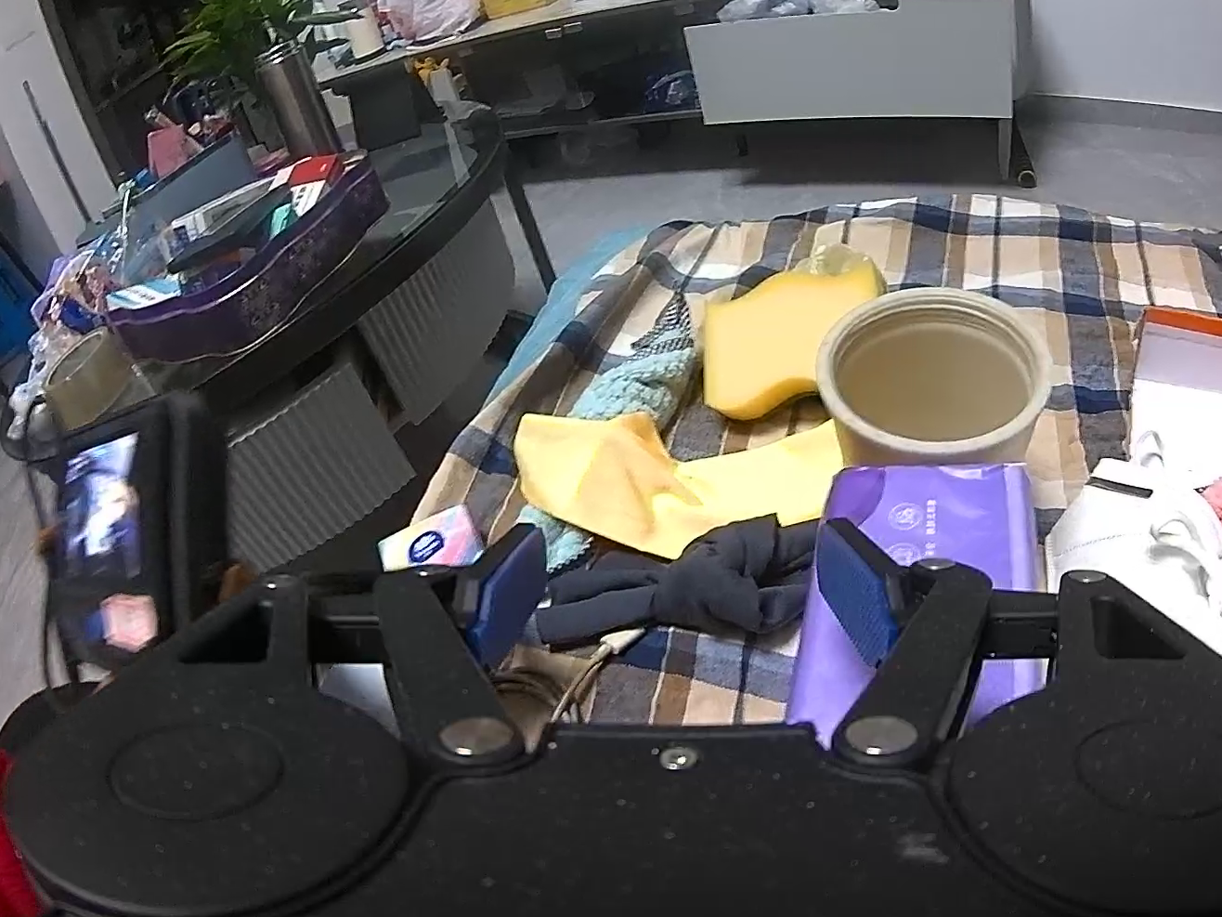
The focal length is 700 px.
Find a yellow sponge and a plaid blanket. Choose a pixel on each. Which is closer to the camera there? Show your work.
Yellow sponge: pixel (764, 340), depth: about 33.8 cm
Plaid blanket: pixel (1084, 273), depth: about 38.6 cm
Compare the depths: 33.8 < 38.6
Answer: yellow sponge
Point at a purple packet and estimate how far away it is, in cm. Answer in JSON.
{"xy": [970, 512], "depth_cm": 18.0}
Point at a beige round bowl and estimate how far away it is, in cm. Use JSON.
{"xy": [924, 373], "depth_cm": 26.1}
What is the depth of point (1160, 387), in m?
0.300
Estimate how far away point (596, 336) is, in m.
0.421
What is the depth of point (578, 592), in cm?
27.9
